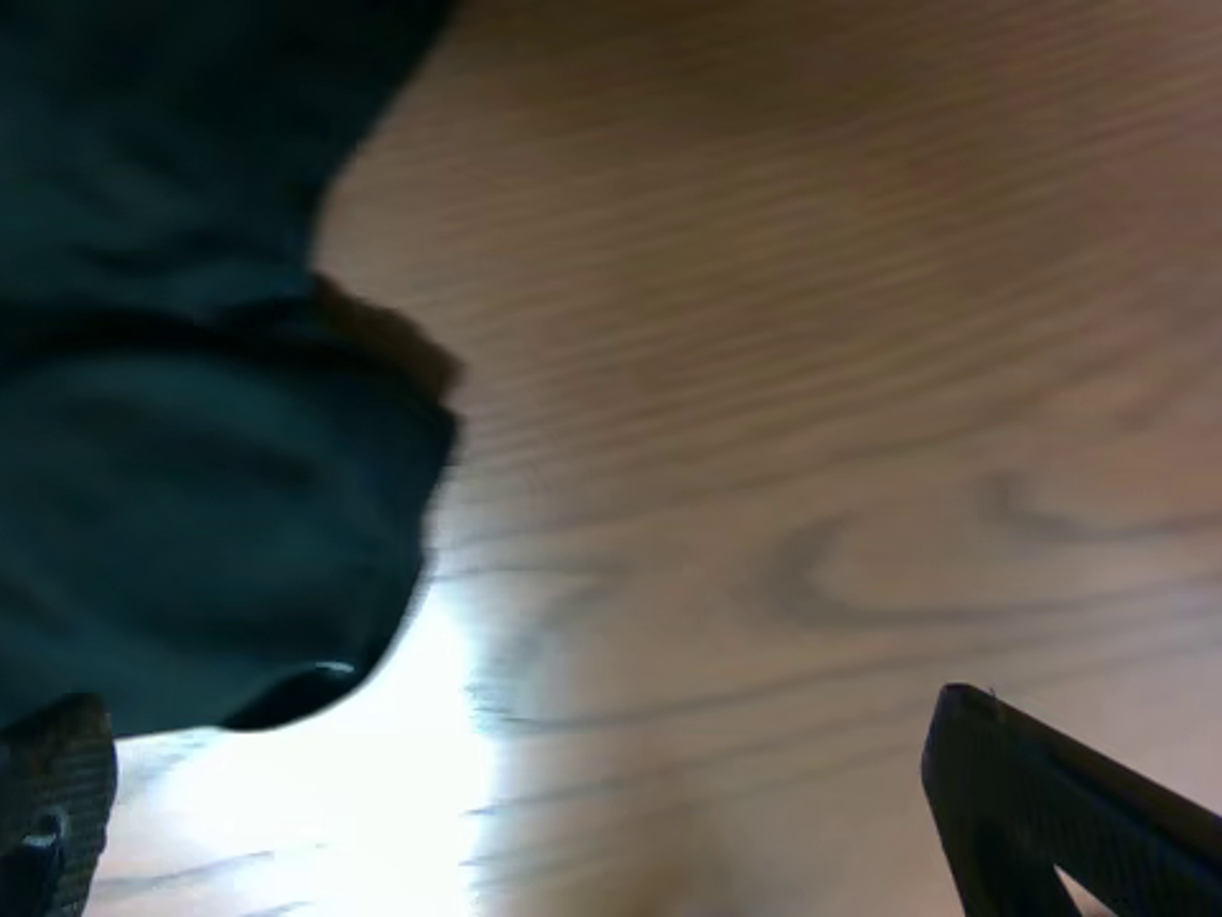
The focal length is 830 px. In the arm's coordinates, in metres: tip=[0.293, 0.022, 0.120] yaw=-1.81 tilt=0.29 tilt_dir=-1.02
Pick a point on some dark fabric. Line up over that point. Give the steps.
Dark fabric: at (70, 469)
Going straight down, the gripper lands at: (417, 487)
Error right in the picture ≈ -0.084 m
Error up in the picture ≈ 0.006 m
Picture right, in the arm's axes = (cos(yaw), sin(yaw)) = (cos(-1.81), sin(-1.81)) = (-0.237, -0.972)
Picture up, in the arm's axes = (-sin(yaw), cos(yaw)) = (0.972, -0.237)
Move = error right × picture right + error up × picture up = -0.084 × (-0.237, -0.972) + 0.006 × (0.972, -0.237) = (0.026, 0.080) m
Target = tip + move = (0.293, 0.022) + (0.026, 0.080) = (0.319, 0.102) m
Distance to move = √(0.026² + 0.080²) = 0.084 m
Already lined up (within 0.02 m)? 0.084 ≥ 0.02, so no
